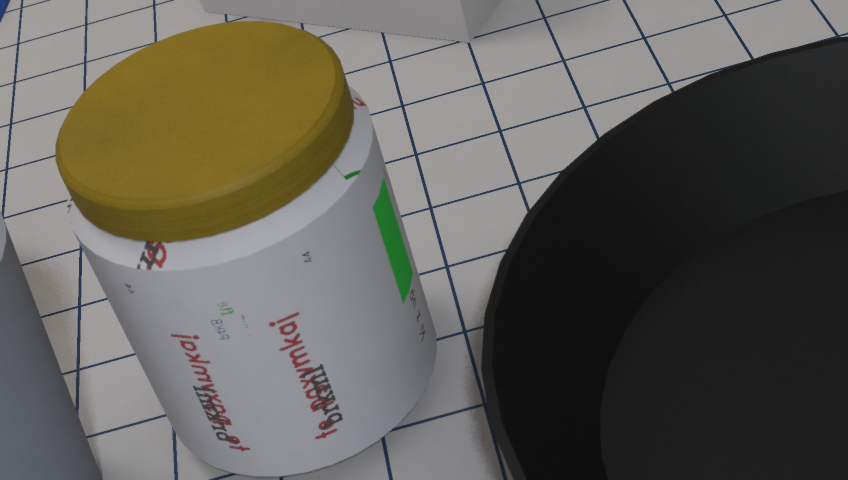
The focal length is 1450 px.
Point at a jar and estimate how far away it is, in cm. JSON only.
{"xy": [250, 245], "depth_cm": 37.3}
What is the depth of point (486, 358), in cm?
39.3
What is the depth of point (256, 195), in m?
0.368
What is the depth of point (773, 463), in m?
0.397
